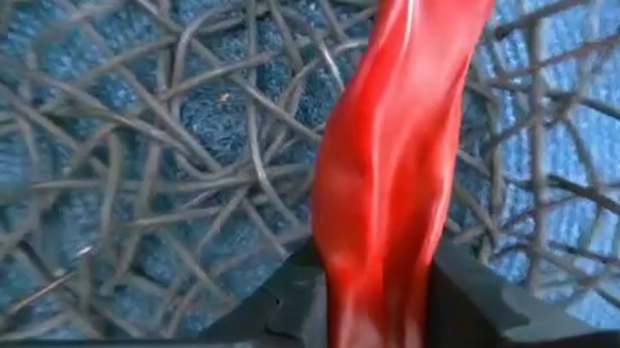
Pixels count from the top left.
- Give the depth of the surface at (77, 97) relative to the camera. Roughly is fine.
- Somewhere near 15 cm.
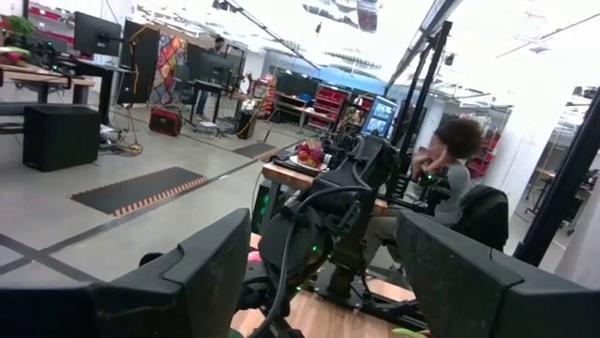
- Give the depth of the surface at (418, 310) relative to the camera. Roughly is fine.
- Somewhere near 76 cm.
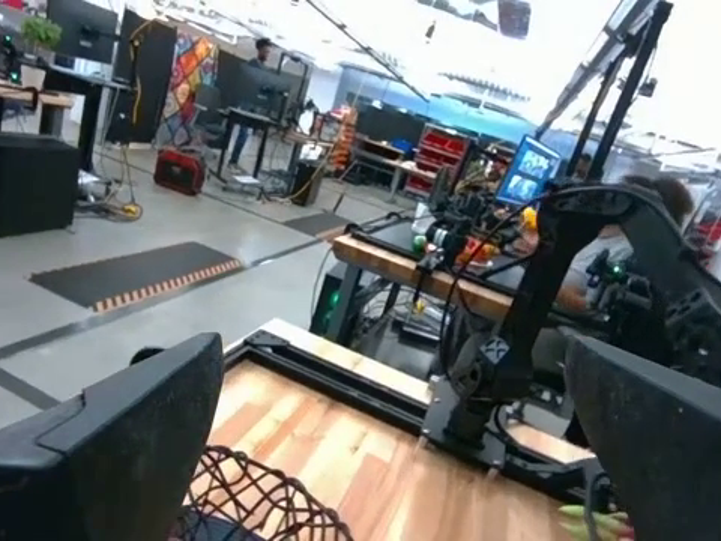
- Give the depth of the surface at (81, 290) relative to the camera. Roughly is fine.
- Somewhere near 267 cm.
